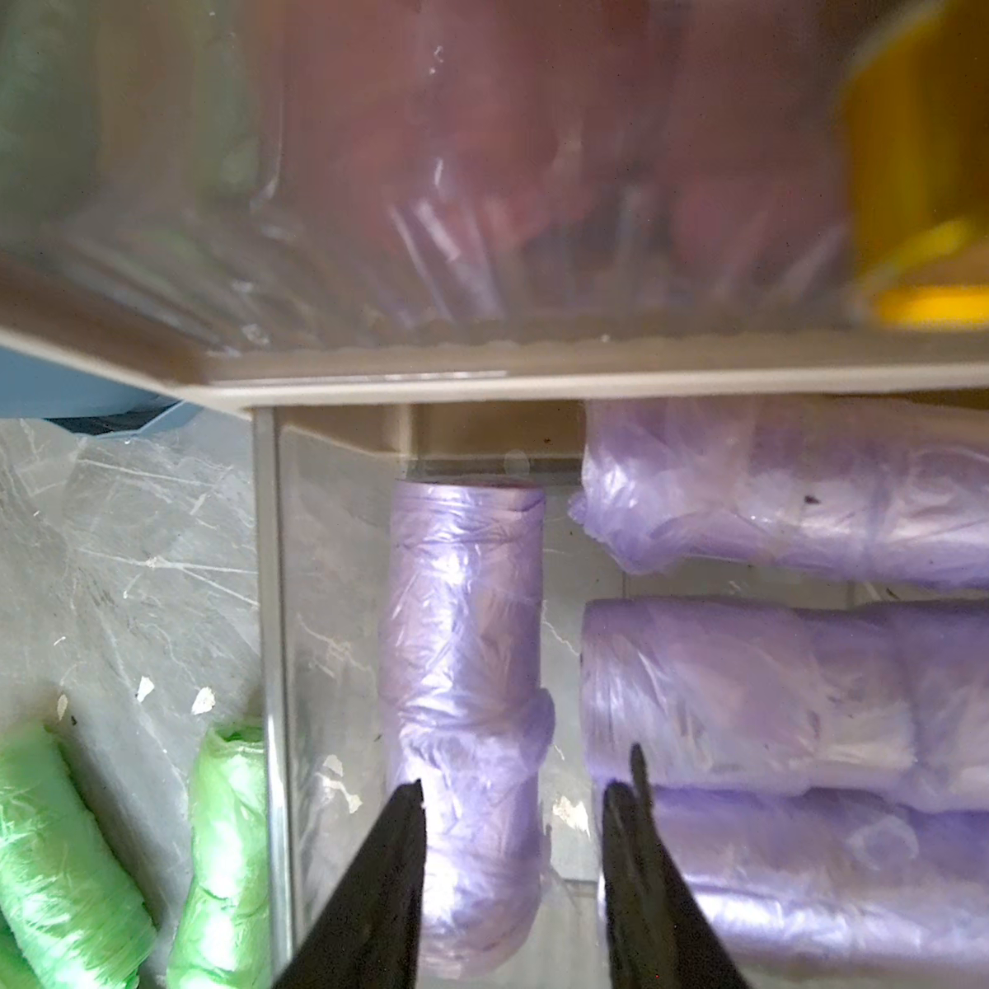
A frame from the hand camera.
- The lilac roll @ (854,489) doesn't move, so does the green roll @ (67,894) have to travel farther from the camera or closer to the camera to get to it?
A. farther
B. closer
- B. closer
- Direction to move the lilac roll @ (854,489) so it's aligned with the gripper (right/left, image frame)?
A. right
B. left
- B. left
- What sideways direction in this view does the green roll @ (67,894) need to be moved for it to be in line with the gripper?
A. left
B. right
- B. right
